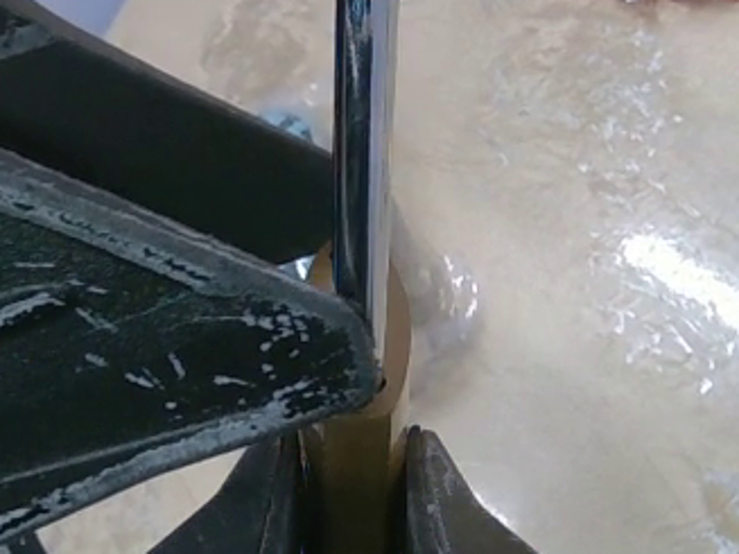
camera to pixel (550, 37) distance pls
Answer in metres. 0.399
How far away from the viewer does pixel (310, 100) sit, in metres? 0.475
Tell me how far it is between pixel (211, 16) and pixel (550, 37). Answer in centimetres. 23.4
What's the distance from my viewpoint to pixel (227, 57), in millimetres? 527
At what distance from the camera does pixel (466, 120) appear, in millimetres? 413
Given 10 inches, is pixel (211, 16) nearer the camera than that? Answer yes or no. No
